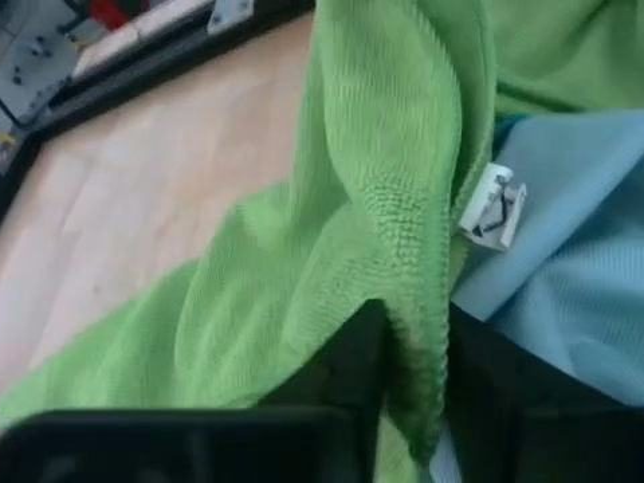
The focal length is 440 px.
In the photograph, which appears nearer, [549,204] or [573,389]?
[573,389]

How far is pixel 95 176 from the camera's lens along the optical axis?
16.81 inches

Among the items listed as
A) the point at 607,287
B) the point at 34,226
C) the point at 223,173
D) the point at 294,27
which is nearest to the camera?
the point at 607,287

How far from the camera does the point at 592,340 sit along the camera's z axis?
112 millimetres

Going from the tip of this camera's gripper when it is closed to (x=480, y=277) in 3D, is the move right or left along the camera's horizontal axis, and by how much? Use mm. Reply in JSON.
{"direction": "right", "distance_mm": 22}

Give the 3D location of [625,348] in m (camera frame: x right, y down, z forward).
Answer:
(0.083, 0.029, 0.109)

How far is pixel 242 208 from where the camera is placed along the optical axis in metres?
0.240

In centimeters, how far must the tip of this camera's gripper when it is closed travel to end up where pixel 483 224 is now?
3.4

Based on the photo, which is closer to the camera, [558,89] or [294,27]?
[558,89]

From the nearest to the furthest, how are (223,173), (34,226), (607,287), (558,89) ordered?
(607,287), (558,89), (223,173), (34,226)

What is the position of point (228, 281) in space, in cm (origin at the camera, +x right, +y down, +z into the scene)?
(-4.7, 2.1, 23.1)

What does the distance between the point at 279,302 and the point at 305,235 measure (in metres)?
0.033

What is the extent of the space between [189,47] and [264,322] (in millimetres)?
315

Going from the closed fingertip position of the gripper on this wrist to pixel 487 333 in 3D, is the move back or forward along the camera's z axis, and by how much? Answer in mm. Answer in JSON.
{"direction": "back", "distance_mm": 27}

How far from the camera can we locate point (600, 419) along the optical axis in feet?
0.123

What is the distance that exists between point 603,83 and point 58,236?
0.425m

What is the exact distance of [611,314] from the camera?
11.2 centimetres

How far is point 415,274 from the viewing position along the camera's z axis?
0.304 feet

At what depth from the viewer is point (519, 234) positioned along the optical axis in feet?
0.388

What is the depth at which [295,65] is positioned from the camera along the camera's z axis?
0.337 meters

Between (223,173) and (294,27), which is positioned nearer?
(223,173)

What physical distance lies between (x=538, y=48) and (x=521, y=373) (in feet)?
0.617

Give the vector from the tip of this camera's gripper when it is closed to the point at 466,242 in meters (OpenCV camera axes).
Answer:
(0.018, -0.020, 0.010)

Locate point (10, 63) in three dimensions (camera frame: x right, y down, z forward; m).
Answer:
(-2.839, -1.630, 4.294)

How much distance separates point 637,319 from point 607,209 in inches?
1.40

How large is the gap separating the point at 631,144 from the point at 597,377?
0.069m

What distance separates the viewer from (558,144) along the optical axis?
0.459 ft
